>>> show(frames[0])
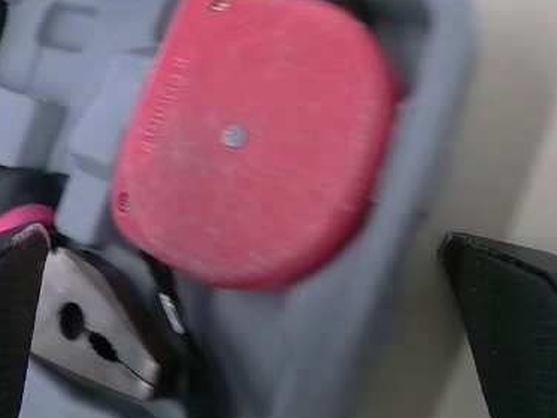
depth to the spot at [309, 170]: 101 mm.
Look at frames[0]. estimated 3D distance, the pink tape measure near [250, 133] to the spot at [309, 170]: 15 mm.
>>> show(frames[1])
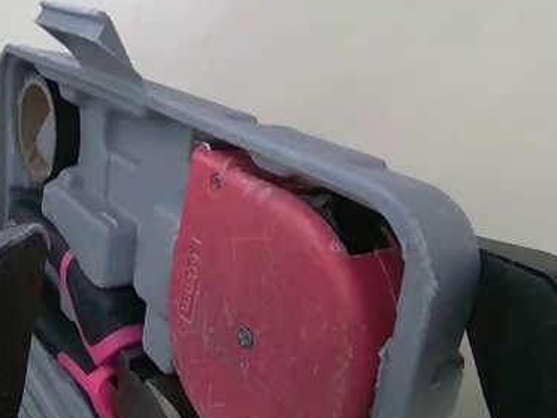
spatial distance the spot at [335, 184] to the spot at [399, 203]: 12 mm.
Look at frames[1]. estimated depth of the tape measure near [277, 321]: 98 mm.
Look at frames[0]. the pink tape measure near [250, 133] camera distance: 109 mm.
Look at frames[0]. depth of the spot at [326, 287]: 97 mm.
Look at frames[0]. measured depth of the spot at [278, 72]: 108 mm.
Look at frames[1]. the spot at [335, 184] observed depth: 92 mm.
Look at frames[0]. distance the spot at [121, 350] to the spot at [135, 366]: 5 mm.
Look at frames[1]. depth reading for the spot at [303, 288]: 93 mm.
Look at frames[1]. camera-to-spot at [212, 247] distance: 111 mm.
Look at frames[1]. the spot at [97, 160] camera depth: 162 mm.
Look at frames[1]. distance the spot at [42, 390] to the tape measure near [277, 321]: 152 mm.
